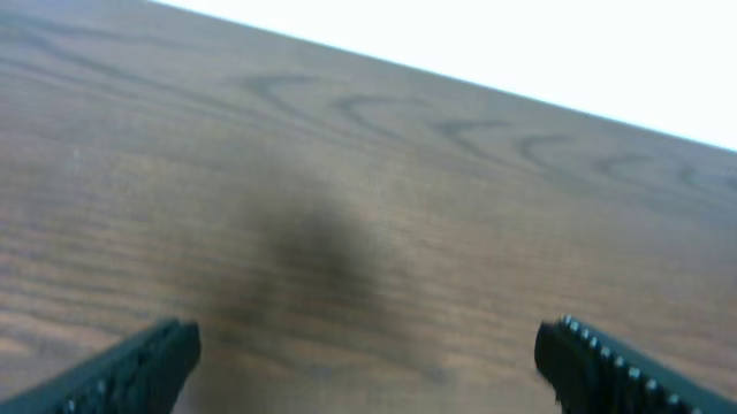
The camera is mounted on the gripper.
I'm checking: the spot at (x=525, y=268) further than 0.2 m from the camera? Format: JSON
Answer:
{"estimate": true}
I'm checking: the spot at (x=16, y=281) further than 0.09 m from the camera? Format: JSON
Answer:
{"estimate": true}
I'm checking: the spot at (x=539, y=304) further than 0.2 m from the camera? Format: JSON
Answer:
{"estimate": true}
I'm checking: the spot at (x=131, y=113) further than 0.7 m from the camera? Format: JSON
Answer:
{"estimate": false}
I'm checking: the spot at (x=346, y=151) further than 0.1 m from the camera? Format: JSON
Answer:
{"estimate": true}
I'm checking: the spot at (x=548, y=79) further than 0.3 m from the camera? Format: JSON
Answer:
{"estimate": true}
